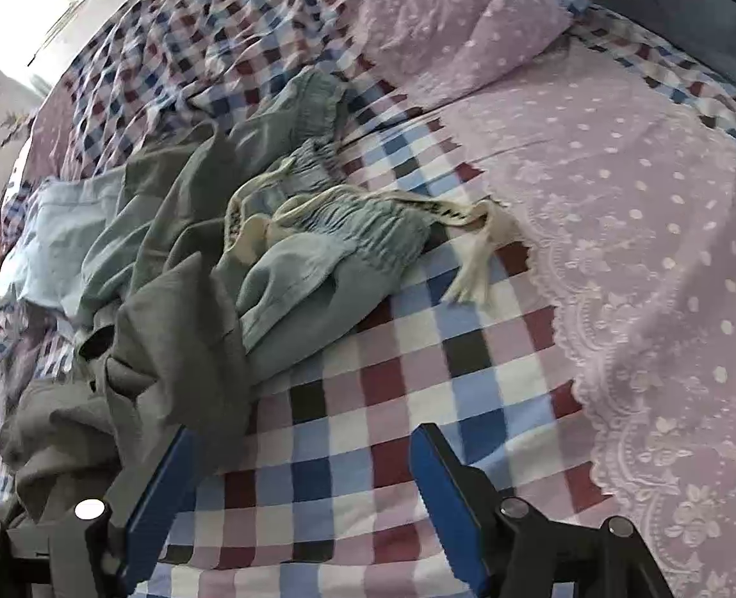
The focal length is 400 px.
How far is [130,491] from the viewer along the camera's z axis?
6.8 cm

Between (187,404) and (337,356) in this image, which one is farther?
(337,356)

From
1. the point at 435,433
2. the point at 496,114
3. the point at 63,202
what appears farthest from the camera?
the point at 63,202

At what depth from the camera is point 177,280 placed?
0.213 metres

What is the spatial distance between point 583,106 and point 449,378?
287 mm

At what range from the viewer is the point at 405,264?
0.825 feet

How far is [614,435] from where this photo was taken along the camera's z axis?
149 millimetres

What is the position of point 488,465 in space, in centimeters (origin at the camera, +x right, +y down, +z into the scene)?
(5.8, 7.5, 16.6)

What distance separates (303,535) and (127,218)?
0.436 metres

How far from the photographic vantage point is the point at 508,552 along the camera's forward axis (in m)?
0.063

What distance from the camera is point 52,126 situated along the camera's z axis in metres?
0.585

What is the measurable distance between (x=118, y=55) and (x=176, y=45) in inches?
5.24

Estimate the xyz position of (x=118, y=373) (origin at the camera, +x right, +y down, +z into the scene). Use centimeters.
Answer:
(-16.6, 4.9, 22.3)

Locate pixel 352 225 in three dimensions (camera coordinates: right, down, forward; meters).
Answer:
(-0.009, -0.048, 0.255)

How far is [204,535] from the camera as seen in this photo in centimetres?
20.2

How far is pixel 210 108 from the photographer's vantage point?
47.3 centimetres

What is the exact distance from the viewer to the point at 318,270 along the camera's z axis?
23.0 cm

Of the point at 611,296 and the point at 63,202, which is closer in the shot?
the point at 611,296

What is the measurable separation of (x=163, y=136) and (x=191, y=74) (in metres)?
0.143

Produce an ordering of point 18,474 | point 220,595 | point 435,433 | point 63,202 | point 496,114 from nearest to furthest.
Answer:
point 435,433
point 220,595
point 18,474
point 496,114
point 63,202

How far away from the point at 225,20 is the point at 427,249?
23.10 inches

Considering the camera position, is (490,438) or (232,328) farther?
(232,328)

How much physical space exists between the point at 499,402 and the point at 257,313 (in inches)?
5.73
